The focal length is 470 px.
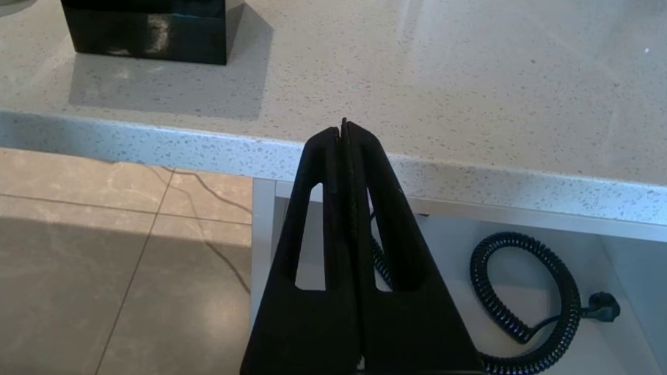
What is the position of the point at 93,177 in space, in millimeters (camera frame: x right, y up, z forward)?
(-724, 31, 1371)

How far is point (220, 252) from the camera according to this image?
4.137ft

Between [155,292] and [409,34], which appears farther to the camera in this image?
[155,292]

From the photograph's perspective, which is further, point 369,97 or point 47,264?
point 47,264

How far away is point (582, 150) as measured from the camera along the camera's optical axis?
36.8cm

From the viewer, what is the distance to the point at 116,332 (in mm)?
1085

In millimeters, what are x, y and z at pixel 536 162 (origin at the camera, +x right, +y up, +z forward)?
(147, 19, 351)

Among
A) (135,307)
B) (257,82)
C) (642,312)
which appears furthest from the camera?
(135,307)

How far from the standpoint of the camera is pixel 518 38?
476mm

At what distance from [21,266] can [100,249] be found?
0.193 meters

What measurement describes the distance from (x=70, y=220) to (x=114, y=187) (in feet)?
0.503

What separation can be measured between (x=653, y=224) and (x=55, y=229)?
1.317 meters

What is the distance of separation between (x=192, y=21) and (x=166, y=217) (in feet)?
3.390

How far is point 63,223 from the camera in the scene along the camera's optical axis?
1.249 metres

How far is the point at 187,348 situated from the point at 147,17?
91.3 centimetres

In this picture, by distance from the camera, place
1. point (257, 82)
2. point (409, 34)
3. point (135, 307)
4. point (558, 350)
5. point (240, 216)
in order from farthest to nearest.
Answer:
1. point (240, 216)
2. point (135, 307)
3. point (558, 350)
4. point (409, 34)
5. point (257, 82)

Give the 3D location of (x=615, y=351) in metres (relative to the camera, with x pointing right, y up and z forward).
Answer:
(0.391, -0.228, 0.694)

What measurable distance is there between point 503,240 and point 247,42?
1.776ft

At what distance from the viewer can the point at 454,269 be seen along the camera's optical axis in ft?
2.424

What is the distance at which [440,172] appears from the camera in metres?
0.339

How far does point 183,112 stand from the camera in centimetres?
34.0

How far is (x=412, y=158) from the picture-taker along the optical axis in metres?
0.336

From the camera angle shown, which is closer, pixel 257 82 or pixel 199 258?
pixel 257 82
